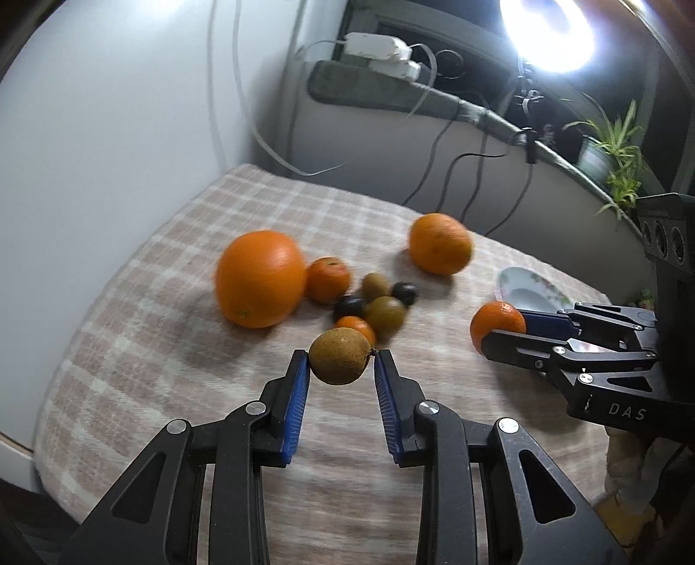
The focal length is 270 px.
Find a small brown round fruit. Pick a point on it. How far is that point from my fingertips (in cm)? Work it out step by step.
Where the fingertips would meet: at (342, 358), depth ≈ 13.1 cm
Small brown round fruit: at (339, 356), depth ≈ 10.8 cm
Ahead = object depth - fingertip depth = 10.8 - 13.1 = -2.3 cm
Right of the fingertips ≈ -0.1 cm
Down from the fingertips ≈ -0.7 cm
Distance = sqrt(ahead^2 + right^2 + down^2) = sqrt((-2.3)^2 + (-0.1)^2 + (-0.7)^2) = 2.4 cm
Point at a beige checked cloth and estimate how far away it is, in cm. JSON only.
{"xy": [155, 353], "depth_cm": 14.6}
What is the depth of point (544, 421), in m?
0.166
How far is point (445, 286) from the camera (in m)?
0.268
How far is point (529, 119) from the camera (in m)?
0.344
